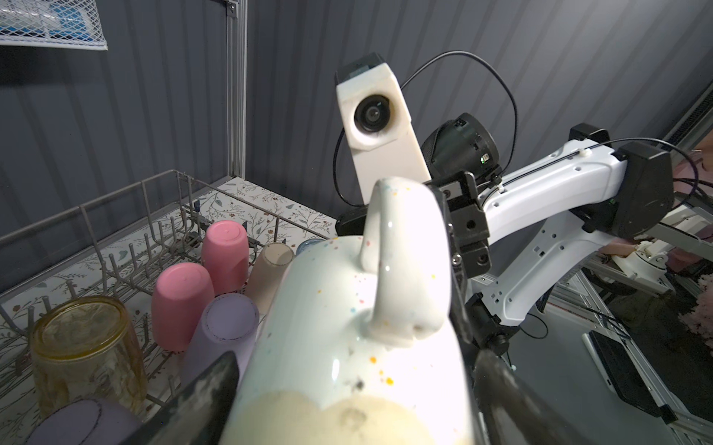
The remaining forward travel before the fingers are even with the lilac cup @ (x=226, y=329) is 136 mm.
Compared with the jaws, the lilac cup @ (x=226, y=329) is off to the left.
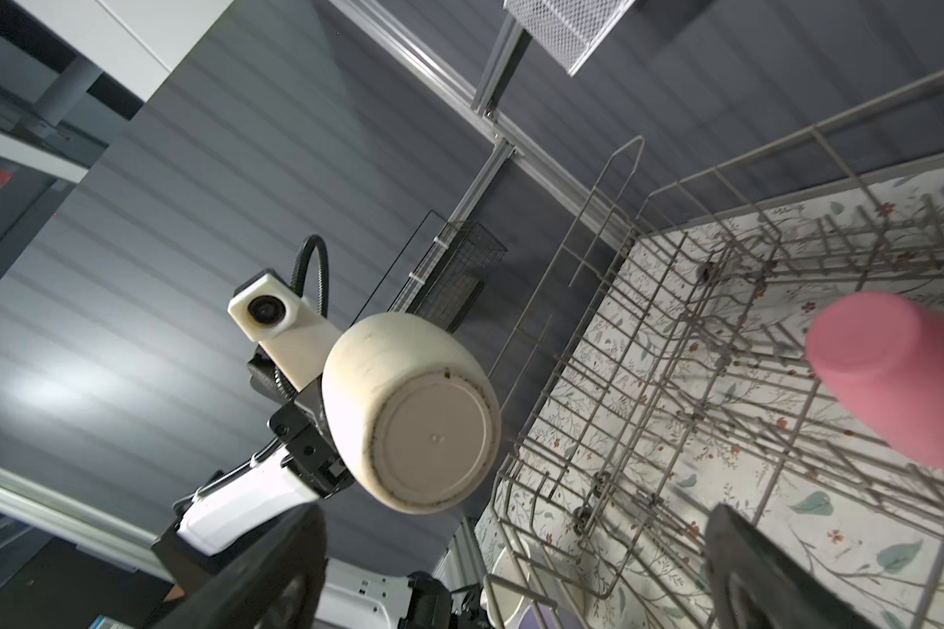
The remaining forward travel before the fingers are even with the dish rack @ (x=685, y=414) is 270 mm.
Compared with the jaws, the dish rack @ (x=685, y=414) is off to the right.
